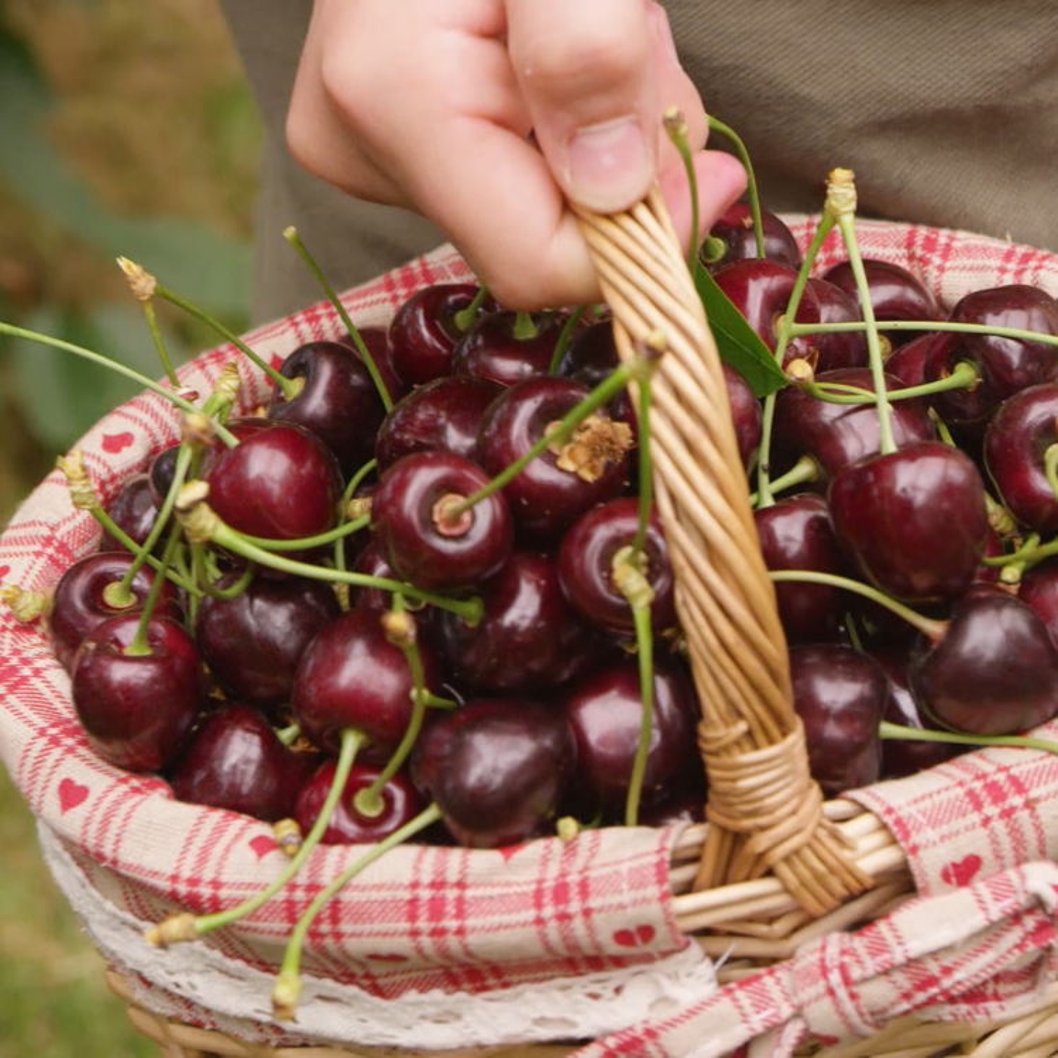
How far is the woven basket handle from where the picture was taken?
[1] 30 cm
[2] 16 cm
1
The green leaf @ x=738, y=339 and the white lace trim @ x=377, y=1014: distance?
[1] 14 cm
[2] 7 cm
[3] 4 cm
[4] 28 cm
1
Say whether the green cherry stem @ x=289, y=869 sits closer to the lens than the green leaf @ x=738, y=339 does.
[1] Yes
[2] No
1
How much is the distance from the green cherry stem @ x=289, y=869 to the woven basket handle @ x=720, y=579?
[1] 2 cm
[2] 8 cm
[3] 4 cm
2
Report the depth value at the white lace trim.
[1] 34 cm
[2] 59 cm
1
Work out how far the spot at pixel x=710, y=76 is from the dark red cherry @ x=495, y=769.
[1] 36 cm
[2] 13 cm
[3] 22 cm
3
